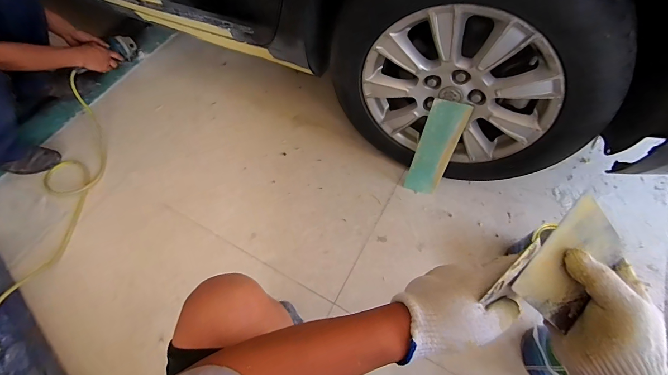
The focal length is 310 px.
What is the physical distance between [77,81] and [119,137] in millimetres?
281

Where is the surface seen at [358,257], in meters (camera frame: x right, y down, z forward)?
(0.074, 0.208, 0.934)

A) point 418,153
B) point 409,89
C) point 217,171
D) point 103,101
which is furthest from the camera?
point 103,101

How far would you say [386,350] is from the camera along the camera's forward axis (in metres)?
0.305

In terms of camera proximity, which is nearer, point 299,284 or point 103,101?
point 299,284

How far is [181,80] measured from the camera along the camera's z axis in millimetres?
1294

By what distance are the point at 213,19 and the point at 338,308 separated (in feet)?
2.930

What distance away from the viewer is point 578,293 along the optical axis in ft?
1.064

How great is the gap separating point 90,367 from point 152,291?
21.0 centimetres

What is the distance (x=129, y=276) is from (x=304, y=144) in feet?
2.191

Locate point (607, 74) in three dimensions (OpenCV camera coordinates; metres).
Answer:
(0.520, -0.215, 0.597)

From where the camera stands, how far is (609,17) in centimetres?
53.5

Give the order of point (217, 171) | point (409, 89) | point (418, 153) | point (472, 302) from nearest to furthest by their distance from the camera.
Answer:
1. point (472, 302)
2. point (409, 89)
3. point (418, 153)
4. point (217, 171)

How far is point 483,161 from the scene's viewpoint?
2.989 feet

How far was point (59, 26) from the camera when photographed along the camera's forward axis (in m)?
1.076

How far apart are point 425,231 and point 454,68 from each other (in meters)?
0.489

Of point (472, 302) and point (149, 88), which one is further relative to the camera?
point (149, 88)

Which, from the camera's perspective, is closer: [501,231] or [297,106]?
[501,231]

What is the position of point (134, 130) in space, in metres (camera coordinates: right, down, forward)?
(-0.731, -0.210, 1.151)

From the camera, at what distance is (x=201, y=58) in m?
1.342

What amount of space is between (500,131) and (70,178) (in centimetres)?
134.0

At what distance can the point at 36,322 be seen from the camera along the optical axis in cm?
80.6

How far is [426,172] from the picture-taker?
98.3 cm
